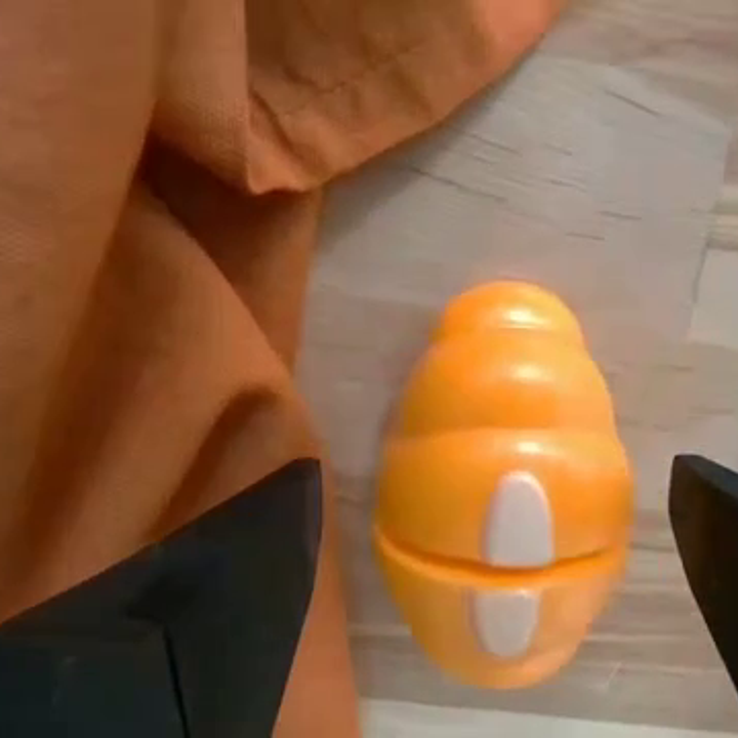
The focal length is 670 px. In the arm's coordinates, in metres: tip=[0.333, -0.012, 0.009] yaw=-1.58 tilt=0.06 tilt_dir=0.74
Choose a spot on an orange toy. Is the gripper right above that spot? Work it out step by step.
Orange toy: pixel (503, 515)
Going straight down, the gripper lands at: (507, 482)
Error right in the image ≈ -0.002 m
Error up in the image ≈ 0.003 m
Image right, in the arm's axes = (cos(yaw), sin(yaw)) = (cos(-1.58), sin(-1.58)) = (-0.009, -1.000)
Image up, in the arm's axes = (-sin(yaw), cos(yaw)) = (1.000, -0.009)
Move = error right * image right + error up * image up = -0.002 * (-0.009, -1.000) + 0.003 * (1.000, -0.009) = (0.003, 0.002) m
Target = tip + move = (0.333, -0.012) + (0.003, 0.002) = (0.336, -0.010) m
Distance to move = sqrt(0.003^2 + 0.002^2) = 0.004 m
Lined up (within 0.02 m)? 0.004 < 0.02, so yes
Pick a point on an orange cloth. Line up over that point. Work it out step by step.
Orange cloth: pixel (56, 160)
Going straight down, the gripper lands at: (507, 482)
Error right in the image ≈ -0.047 m
Error up in the image ≈ 0.052 m
Image right, in the arm's axes = (cos(yaw), sin(yaw)) = (cos(-1.58), sin(-1.58)) = (-0.009, -1.000)
Image up, in the arm's axes = (-sin(yaw), cos(yaw)) = (1.000, -0.009)
Move = error right * image right + error up * image up = -0.047 * (-0.009, -1.000) + 0.052 * (1.000, -0.009) = (0.052, 0.047) m
Target = tip + move = (0.333, -0.012) + (0.052, 0.047) = (0.385, 0.035) m
Distance to move = sqrt(0.052^2 + 0.047^2) = 0.070 m
Lined up already (within 0.02 m)? 0.070 >= 0.02, so no
